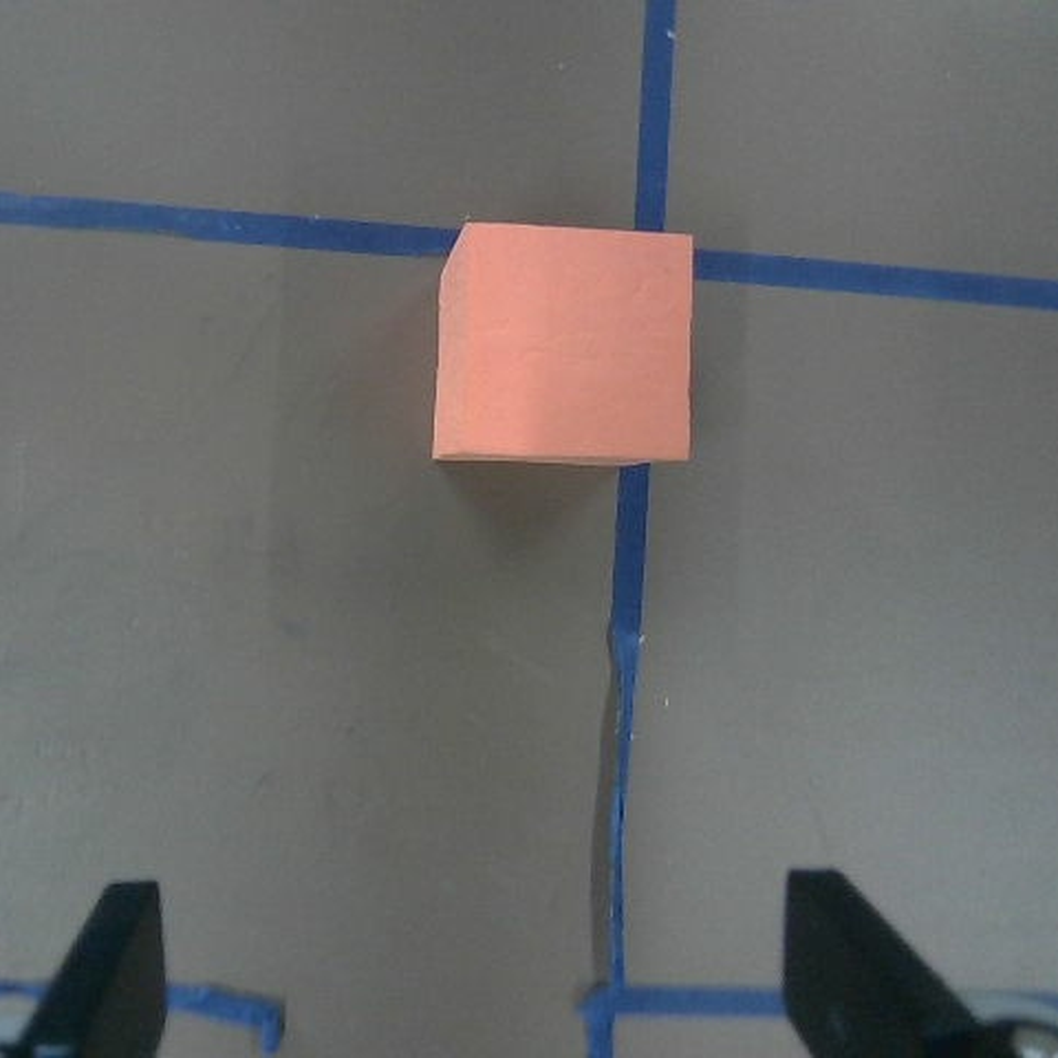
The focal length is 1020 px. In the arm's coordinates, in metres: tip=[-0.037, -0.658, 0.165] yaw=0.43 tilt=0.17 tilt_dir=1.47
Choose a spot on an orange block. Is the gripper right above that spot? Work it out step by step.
Orange block: at (565, 320)
Where the gripper would land: (389, 737)
Gap right in the image ≈ 0.044 m
Gap up in the image ≈ 0.117 m
Image right, in the arm's axes = (cos(yaw), sin(yaw)) = (cos(0.43), sin(0.43)) = (0.909, 0.417)
Image up, in the arm's axes = (-sin(yaw), cos(yaw)) = (-0.417, 0.909)
Move = gap right × image right + gap up × image up = 0.044 × (0.909, 0.417) + 0.117 × (-0.417, 0.909) = (-0.009, 0.125) m
Goal = tip + move = (-0.037, -0.658) + (-0.009, 0.125) = (-0.046, -0.533) m
Length of the move = √((-0.009)² + 0.125²) = 0.125 m
Lined up (within 0.02 m)? 0.125 ≥ 0.02, so no
